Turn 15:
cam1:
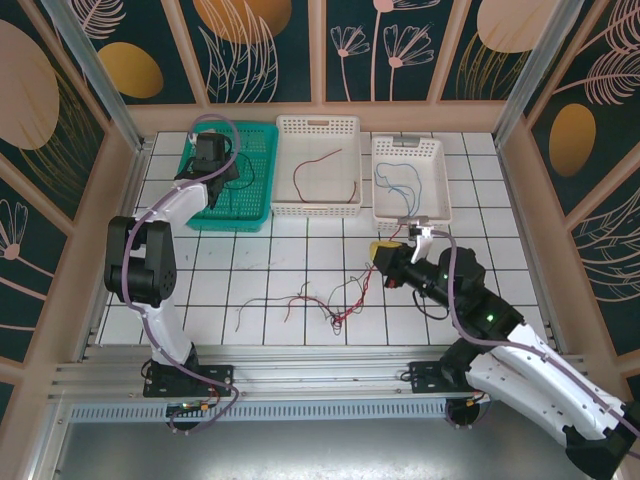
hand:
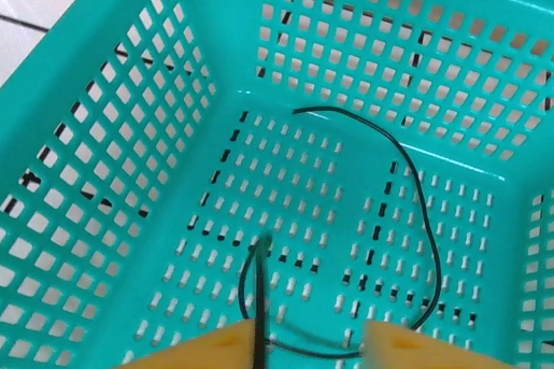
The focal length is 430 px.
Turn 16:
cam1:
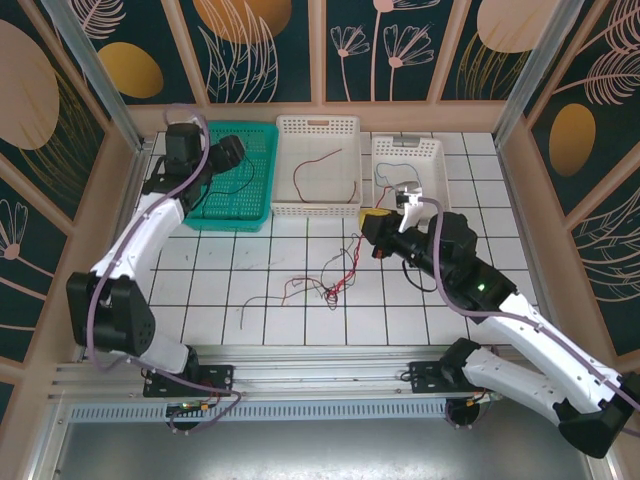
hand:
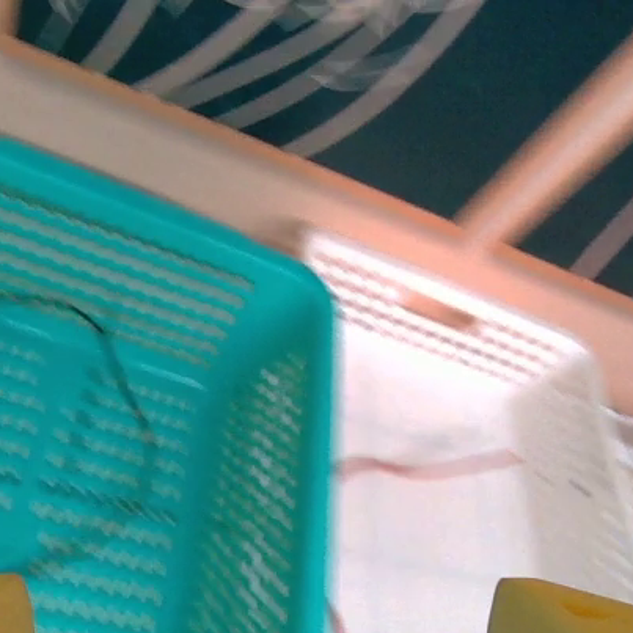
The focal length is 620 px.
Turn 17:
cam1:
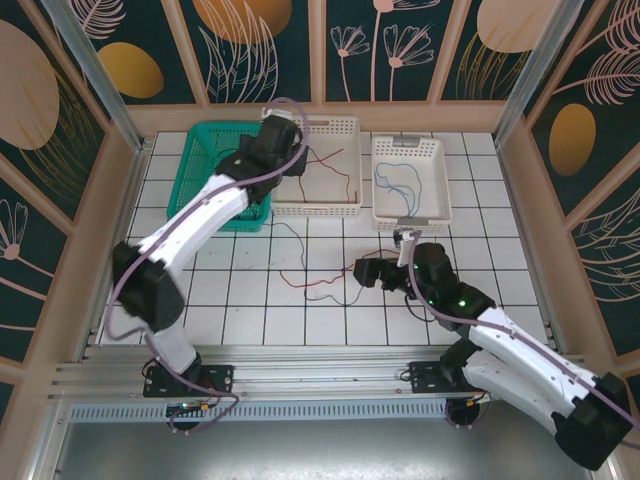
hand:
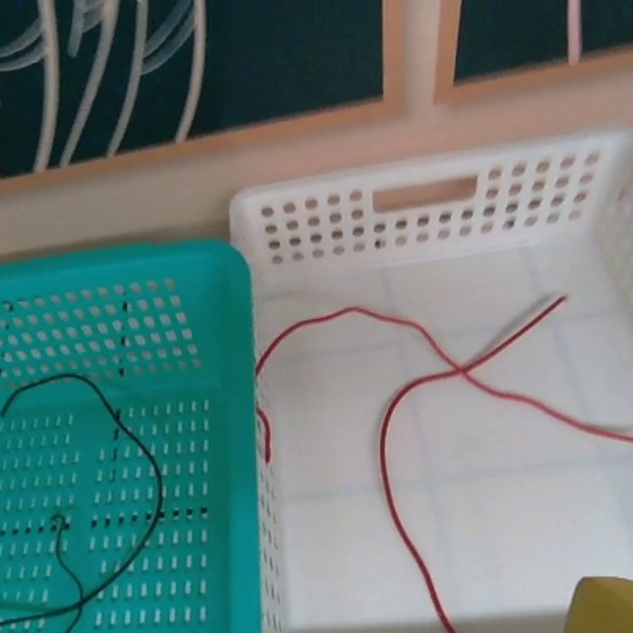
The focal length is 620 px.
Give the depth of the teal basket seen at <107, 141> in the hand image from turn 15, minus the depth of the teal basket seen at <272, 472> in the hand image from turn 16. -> -14.0 cm
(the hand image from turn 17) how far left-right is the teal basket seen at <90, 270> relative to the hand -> 9.9 cm left
